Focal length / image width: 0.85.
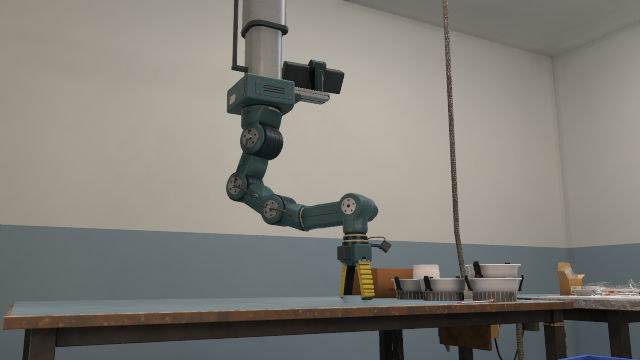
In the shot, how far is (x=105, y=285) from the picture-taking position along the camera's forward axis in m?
2.852

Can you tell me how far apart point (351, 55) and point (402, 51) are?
1.528 ft

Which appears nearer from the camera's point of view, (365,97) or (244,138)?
(244,138)

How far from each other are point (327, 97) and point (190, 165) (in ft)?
5.117

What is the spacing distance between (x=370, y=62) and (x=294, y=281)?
165.9 cm

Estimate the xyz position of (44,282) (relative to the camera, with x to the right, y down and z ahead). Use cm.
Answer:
(-137.2, 51.1, 272.2)

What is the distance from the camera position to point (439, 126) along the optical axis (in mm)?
4143

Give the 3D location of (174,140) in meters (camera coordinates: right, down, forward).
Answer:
(-0.840, -0.228, 3.155)

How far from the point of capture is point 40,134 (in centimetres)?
282.6

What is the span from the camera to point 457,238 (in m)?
2.126

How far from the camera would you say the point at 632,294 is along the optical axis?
1.837 metres

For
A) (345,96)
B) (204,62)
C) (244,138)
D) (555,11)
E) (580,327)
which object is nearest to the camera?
(244,138)

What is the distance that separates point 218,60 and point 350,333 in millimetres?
1906

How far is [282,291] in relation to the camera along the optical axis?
3.316 meters

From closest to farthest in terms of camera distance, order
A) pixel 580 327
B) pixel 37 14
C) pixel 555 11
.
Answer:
pixel 37 14 → pixel 555 11 → pixel 580 327

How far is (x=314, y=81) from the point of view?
6.049 feet

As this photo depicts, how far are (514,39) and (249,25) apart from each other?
3.428 meters

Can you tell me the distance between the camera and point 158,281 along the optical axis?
2.982m

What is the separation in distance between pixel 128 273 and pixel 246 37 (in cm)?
168.4

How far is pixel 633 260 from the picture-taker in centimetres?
409.9

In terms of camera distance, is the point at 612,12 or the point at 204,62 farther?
the point at 612,12

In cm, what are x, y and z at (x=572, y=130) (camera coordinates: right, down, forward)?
(215.4, -42.2, 466.2)

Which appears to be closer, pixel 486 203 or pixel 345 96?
pixel 345 96
